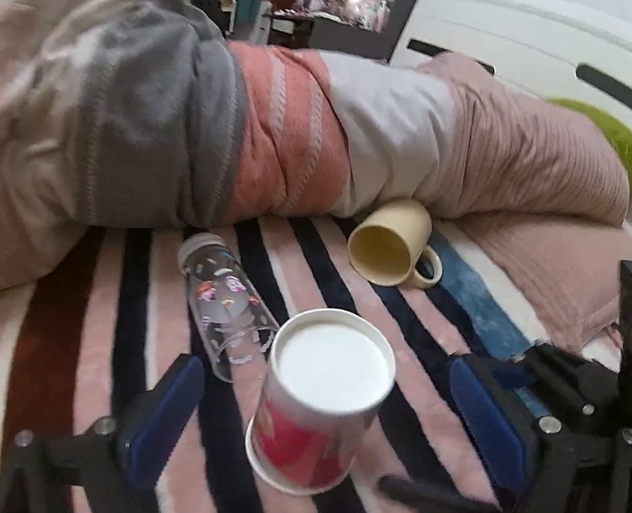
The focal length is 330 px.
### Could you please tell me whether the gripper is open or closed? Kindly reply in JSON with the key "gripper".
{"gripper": "open"}

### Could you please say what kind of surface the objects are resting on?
A striped blanket on a bed

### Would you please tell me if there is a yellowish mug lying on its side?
Yes, there is.

### So how far is the bundled quilt at pixel <169, 117> from the paper cup at pixel <324, 401> in centimeters?
24.9 cm

### Estimate the true distance between the point at <201, 419> and the point at <297, 330>. (in centimeters)
13.1 cm

